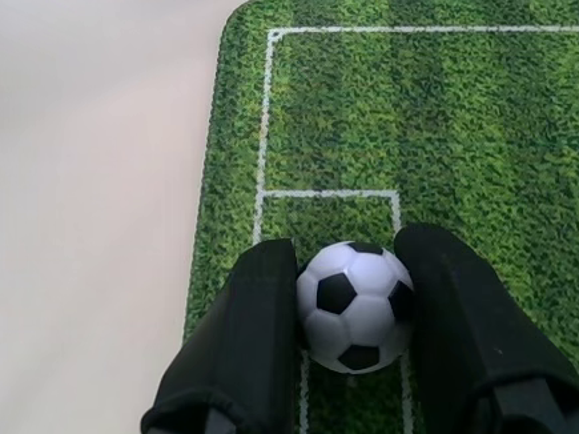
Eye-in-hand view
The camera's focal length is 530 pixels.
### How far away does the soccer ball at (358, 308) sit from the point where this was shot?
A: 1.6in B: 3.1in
B: 3.1in

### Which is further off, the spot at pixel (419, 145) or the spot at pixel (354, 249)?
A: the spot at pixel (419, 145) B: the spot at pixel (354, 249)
A: the spot at pixel (419, 145)

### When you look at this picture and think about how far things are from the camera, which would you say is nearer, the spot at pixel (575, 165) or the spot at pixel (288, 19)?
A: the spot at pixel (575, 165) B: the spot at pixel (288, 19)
A: the spot at pixel (575, 165)

